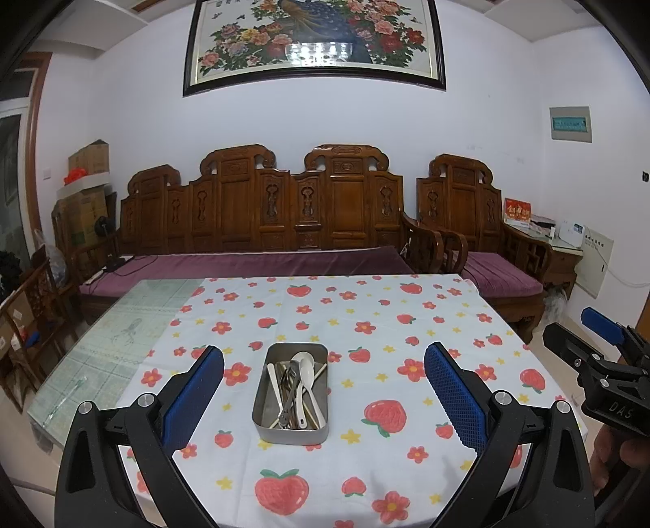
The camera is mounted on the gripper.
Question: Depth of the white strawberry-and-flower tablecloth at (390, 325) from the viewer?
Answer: Approximately 64.4cm

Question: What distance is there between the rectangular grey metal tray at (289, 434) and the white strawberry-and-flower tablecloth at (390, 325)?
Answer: Approximately 40.8cm

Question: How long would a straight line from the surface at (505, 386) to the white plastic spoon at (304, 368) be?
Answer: Approximately 45.0cm

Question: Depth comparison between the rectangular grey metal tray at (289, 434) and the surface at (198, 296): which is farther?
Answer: The surface at (198, 296)

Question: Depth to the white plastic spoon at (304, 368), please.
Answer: Approximately 47.2cm

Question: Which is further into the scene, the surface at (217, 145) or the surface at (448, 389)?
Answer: The surface at (217, 145)

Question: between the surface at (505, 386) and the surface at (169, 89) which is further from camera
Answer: The surface at (169, 89)

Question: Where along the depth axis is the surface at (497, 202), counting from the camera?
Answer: Approximately 144.5cm

